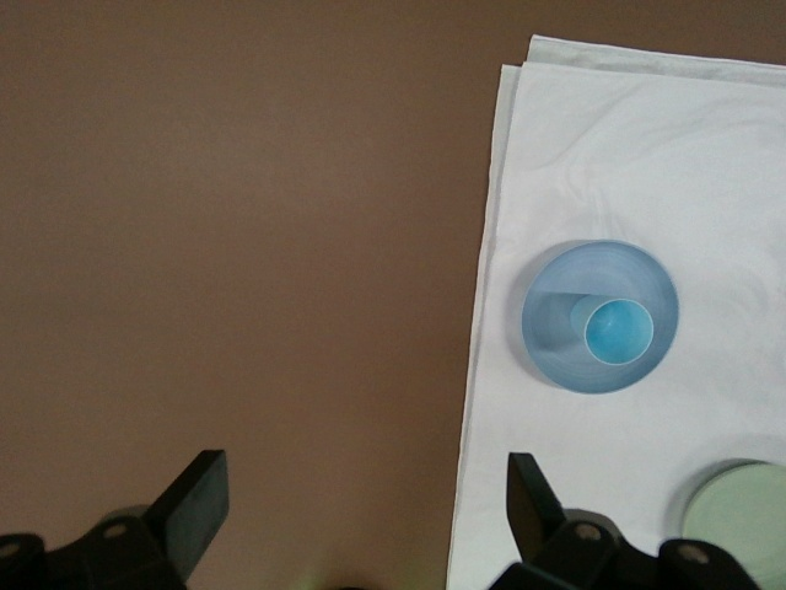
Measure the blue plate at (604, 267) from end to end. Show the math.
Real size ≈ 19.8 cm
Edges: (543, 373), (655, 260)
Size in pixels = sqrt((655 - 543)^2 + (373 - 260)^2) = 159 px
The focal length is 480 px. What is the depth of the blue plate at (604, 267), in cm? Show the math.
Depth = focal length * real size / size in pixels = 480 * 19.8 / 159 = 59.8 cm
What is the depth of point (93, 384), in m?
0.642
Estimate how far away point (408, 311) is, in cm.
61.8
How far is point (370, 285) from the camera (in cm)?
61.4
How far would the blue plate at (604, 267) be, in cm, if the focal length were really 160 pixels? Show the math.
Depth = focal length * real size / size in pixels = 160 * 19.8 / 159 = 19.9 cm
